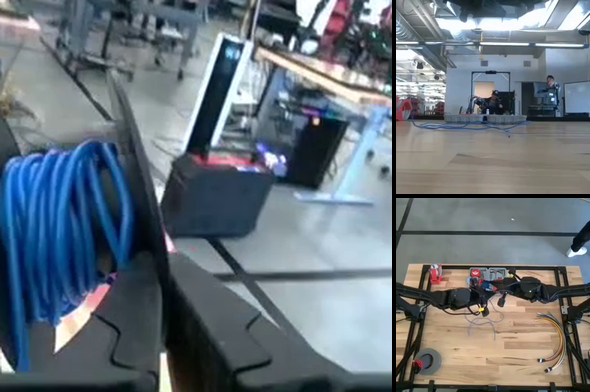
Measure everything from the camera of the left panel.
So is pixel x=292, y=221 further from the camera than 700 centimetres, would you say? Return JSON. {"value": false}
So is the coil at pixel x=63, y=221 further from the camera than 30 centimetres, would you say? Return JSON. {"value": false}
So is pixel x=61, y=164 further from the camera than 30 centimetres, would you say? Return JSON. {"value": false}
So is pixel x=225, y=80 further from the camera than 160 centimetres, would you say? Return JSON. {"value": true}
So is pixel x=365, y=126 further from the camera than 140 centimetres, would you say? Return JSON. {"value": true}
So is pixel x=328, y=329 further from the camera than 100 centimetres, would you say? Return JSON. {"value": true}
